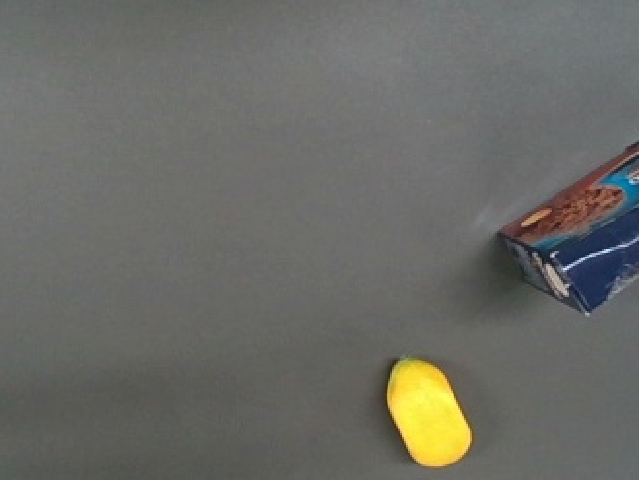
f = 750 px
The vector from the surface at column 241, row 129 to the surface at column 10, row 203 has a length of 0.178 meters.
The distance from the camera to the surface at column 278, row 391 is 0.561 meters.
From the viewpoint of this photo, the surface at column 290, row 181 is 0.543 meters away.
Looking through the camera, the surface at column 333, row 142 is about 0.541 meters away.
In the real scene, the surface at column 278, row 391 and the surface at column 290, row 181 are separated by 0.158 meters, point to point.
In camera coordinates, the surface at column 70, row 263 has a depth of 0.545 meters.
